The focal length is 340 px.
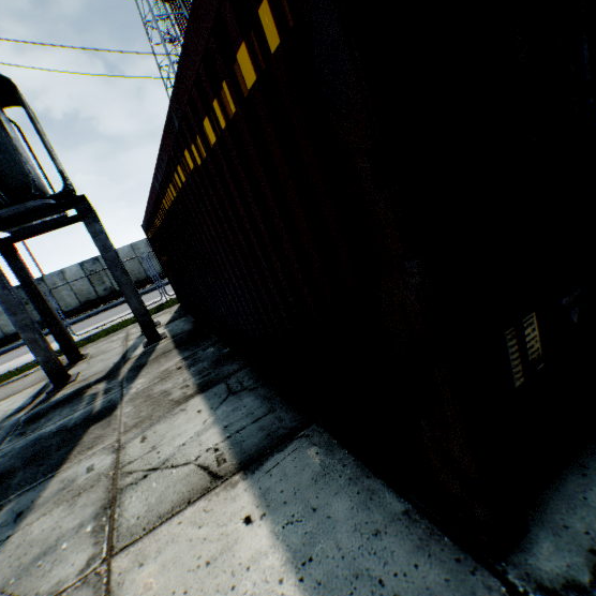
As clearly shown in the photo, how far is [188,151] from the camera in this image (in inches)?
127

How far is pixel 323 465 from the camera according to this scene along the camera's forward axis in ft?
8.45

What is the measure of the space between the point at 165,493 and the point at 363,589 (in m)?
1.95

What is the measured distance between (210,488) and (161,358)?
459 centimetres

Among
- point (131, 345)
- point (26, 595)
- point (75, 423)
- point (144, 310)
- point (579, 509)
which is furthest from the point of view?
point (131, 345)

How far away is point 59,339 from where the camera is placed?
9.36 meters

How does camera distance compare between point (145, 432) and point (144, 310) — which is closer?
point (145, 432)

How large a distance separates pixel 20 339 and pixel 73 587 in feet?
89.8

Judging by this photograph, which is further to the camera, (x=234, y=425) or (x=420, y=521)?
(x=234, y=425)

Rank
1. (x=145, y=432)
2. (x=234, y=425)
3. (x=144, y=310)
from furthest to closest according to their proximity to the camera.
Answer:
(x=144, y=310) → (x=145, y=432) → (x=234, y=425)

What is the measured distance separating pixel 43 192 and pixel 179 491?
7735mm

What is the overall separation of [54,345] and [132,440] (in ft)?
44.2

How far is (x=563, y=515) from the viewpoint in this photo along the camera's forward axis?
1689mm

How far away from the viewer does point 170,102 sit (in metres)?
2.97

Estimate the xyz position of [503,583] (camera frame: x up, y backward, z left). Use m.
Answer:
(-1.30, -1.51, -0.93)

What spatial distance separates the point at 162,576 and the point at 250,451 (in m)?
1.08

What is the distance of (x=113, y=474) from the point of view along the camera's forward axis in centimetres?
350

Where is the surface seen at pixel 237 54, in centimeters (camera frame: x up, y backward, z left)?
(120, -174, 30)

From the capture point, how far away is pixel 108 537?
105 inches

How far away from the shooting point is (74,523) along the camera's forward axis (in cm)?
297

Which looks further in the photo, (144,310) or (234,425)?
(144,310)

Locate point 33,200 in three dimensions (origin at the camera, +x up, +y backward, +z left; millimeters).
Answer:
(1929, -6951, 5321)

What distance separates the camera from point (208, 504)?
8.58 ft
